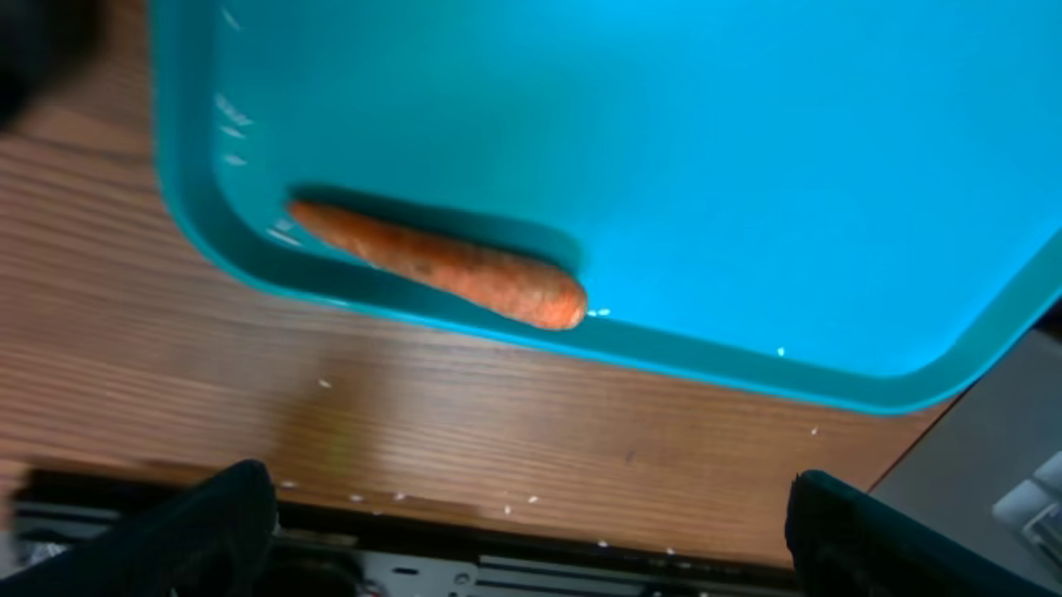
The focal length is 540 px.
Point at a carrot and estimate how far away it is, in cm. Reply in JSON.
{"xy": [515, 284], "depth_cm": 22.3}
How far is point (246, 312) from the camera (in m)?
0.248
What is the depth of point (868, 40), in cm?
20.7
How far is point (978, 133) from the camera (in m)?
0.234
